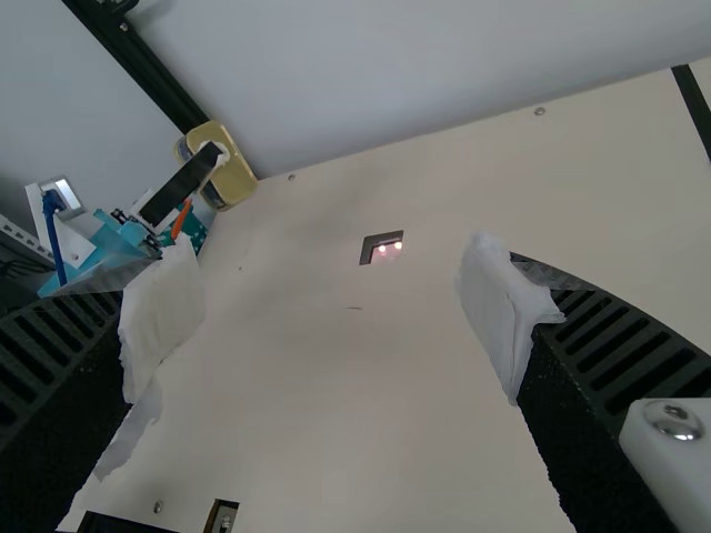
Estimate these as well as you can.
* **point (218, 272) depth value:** 766 millimeters
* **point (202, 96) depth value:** 803 millimeters
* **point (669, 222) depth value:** 446 millimeters
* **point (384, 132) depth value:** 792 millimeters
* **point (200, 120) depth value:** 818 millimeters
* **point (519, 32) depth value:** 608 millimeters
